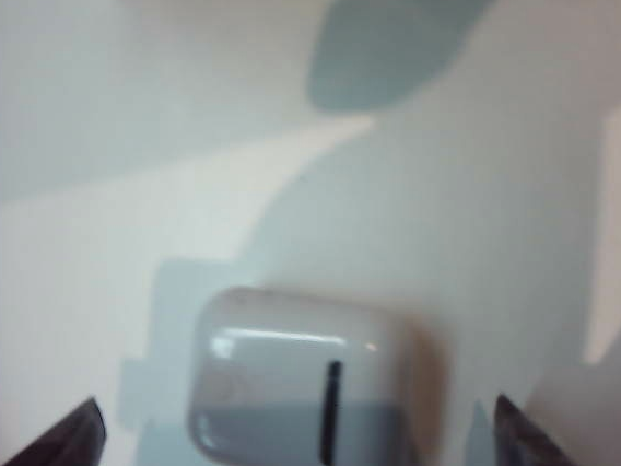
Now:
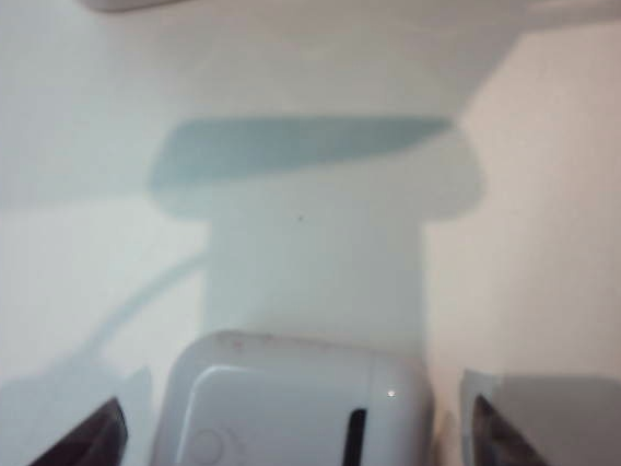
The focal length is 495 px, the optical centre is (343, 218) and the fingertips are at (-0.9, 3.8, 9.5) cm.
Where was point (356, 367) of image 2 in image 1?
[337, 319]
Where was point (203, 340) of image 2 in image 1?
[218, 296]
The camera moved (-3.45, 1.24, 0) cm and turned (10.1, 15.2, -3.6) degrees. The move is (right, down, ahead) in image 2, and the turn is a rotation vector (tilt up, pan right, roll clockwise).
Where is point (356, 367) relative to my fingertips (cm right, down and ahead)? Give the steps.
Match in image 1: (337, 319)
Lens distortion: small
With the camera's turn undone = (337, 319) rotated by (-10.1, -15.2, 3.6) degrees = (188, 416)
Parallax in x = 188 - 356 = -168 px
Pixels from centre = 188 - 343 = -155 px
Depth = (focal length × move right - pixels from centre × move ahead) / parallax = (495 × (-3.45) - (-155) × 0) / (-168) = (-1707.75 - 0) / (-168) = -1707.75 / (-168) = 10.2 cm
Right of the camera = (x - centre x) × depth / focal length = (356 - 343) × 10.2 / 495 = 0.3 cm
Down from the camera = (y - centre y) × depth / focal length = (367 - 218) × 10.2 / 495 = 3.1 cm
Offset = (right, down, depth) - fingertips = (0.3, 3.1, 10.2) - (-0.9, 3.8, 9.5) = (1.2, -0.7, 0.7) cm
Between the fingers? maybe
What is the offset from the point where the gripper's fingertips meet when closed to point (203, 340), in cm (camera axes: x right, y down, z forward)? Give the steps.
Match in image 1: (218, 296)
Lens distortion: small
With the camera's turn undone = (218, 296) rotated by (-10.1, -15.2, 3.6) degrees = (45, 390)
Parallax in x = 45 - 203 = -158 px
Pixels from centre = 45 - 343 = -298 px
Depth = (focal length × move right - pixels from centre × move ahead) / parallax = (495 × (-3.45) - (-298) × 0) / (-158) = (-1707.75 - 0) / (-158) = -1707.75 / (-158) = 10.8 cm
Right of the camera = (x - centre x) × depth / focal length = (203 - 343) × 10.8 / 495 = -3.1 cm
Down from the camera = (y - centre y) × depth / focal length = (340 - 218) × 10.8 / 495 = 2.7 cm
Offset = (right, down, depth) - fingertips = (-3.1, 2.7, 10.8) - (-0.9, 3.8, 9.5) = (-2.2, -1.1, 1.3) cm
Between the fingers? no
